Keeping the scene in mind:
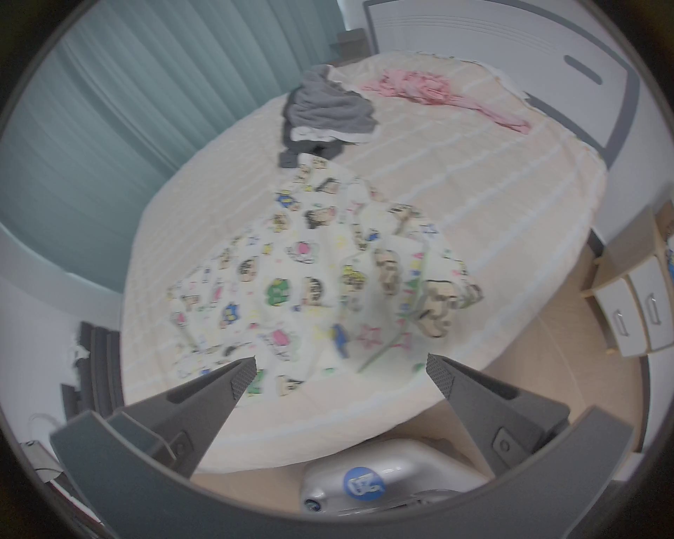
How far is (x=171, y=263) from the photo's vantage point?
0.439 m

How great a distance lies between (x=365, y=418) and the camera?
7.54 inches

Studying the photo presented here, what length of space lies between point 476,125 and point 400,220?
0.403m

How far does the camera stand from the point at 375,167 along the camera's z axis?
1.091 feet

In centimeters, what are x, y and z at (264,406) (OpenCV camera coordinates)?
(-10.5, 20.0, 21.8)

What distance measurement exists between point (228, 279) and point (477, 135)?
63.9 cm

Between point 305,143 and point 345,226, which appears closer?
point 345,226

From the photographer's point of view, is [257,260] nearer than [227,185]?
Yes

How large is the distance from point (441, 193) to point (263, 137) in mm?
651

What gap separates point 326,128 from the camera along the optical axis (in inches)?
14.92

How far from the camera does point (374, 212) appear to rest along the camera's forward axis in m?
0.256

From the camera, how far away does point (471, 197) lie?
25.2 centimetres

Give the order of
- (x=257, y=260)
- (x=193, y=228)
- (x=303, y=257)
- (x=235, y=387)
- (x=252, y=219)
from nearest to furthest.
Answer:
1. (x=235, y=387)
2. (x=303, y=257)
3. (x=257, y=260)
4. (x=252, y=219)
5. (x=193, y=228)

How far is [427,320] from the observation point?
20.7 centimetres

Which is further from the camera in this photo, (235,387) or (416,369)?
(416,369)

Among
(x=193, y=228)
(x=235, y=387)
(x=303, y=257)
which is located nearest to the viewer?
(x=235, y=387)

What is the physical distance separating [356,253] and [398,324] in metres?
0.120

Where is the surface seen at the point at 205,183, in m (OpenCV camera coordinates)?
(-0.509, -0.338, 0.569)

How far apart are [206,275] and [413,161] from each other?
0.501m

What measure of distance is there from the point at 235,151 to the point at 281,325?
0.735 meters

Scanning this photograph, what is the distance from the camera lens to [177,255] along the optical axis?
44.3 cm

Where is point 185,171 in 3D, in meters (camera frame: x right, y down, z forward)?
(-0.855, -0.557, 0.765)

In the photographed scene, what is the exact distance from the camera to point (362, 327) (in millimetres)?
213
